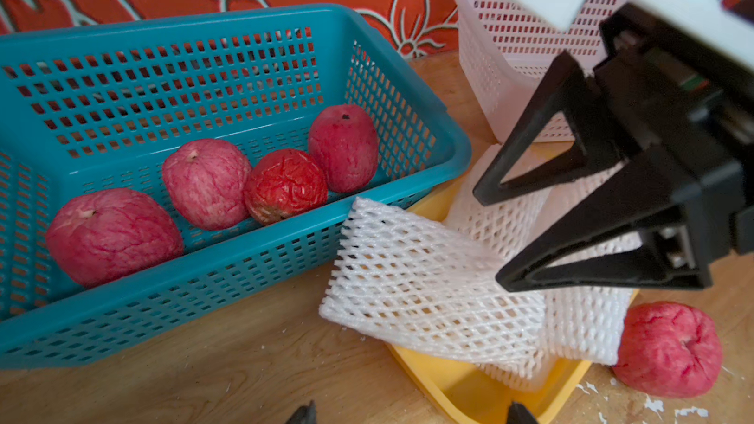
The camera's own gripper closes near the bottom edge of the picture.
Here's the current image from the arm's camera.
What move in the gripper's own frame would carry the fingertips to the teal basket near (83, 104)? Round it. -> left by 29 cm, up by 7 cm and forward by 24 cm
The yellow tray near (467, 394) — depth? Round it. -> 24 cm
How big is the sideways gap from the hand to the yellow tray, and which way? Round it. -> right by 4 cm
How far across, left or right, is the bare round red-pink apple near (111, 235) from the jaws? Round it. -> left by 20 cm
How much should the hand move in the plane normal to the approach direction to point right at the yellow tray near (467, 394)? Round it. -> right by 4 cm and down by 12 cm
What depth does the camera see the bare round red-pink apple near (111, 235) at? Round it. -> 21 cm
